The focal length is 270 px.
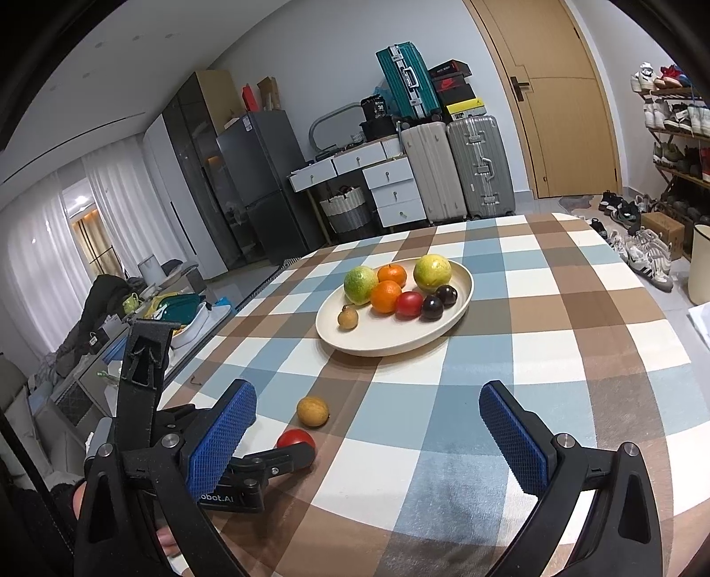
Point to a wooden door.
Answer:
(564,102)

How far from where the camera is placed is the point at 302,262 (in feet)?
2.31

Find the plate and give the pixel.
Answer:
(461, 306)

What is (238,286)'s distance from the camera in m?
2.95

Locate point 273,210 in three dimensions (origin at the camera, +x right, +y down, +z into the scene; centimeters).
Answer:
(-99.4, -102.2, 263.0)

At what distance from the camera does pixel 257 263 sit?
3.45 metres

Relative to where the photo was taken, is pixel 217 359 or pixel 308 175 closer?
pixel 217 359

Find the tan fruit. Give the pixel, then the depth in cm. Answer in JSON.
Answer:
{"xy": [313, 411], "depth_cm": 22.5}

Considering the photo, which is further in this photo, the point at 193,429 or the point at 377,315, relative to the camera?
the point at 377,315

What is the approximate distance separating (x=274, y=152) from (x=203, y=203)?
1.56 meters

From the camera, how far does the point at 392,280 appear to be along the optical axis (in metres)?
0.35

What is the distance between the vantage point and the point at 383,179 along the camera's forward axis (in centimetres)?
213.7

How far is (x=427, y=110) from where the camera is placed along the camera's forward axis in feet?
5.57

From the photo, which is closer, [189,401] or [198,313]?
[189,401]

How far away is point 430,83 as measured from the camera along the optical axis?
5.191 feet

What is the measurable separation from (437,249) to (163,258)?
4097mm

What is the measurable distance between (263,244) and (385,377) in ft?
10.19

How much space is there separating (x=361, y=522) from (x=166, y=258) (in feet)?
14.05

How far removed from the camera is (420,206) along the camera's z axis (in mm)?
2165

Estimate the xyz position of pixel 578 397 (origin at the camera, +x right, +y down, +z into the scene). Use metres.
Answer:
(0.167, 0.071, 0.160)

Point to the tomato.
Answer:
[296, 440]
